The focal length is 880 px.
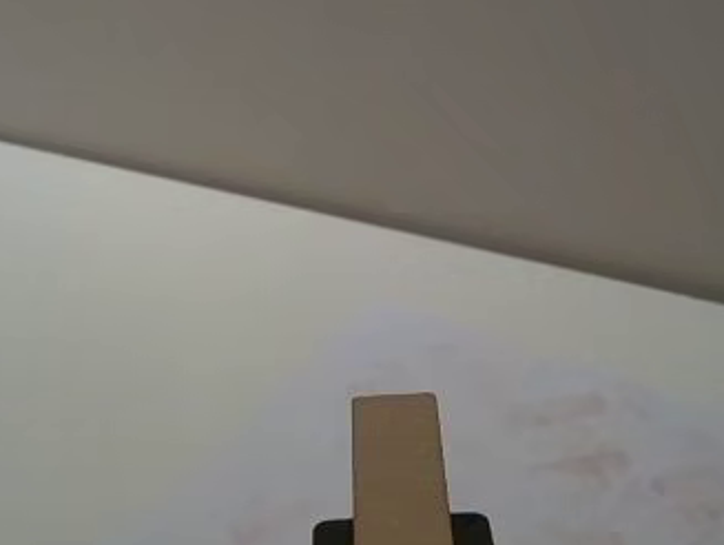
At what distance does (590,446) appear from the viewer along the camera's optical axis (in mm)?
325

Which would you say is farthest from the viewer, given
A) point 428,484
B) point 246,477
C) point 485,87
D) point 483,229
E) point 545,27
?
point 483,229

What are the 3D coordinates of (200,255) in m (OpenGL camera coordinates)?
(-0.081, 0.008, -0.439)

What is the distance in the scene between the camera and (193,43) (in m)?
0.466

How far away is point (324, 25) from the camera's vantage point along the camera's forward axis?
0.430 meters

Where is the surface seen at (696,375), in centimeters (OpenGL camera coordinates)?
(14.1, -4.4, -36.3)

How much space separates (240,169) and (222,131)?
0.023m

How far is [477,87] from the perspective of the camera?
0.414 meters

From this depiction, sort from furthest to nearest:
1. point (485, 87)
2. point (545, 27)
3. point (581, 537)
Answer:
point (485, 87) > point (545, 27) > point (581, 537)

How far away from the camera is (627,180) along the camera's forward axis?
0.405m

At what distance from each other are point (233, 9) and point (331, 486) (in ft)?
0.841

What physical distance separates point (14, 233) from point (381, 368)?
0.724ft

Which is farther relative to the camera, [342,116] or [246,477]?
[342,116]

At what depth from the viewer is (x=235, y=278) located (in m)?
0.423

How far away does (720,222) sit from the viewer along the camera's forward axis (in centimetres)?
39.7

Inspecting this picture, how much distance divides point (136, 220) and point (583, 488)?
278 millimetres

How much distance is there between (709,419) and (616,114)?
0.142 meters

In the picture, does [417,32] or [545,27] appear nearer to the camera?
[545,27]

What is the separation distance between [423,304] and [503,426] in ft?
0.286

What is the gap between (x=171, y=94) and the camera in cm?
48.8

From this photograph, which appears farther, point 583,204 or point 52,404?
point 583,204

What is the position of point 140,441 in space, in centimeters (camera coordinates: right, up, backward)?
(-8.3, -6.4, -32.6)

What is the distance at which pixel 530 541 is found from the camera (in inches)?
11.24
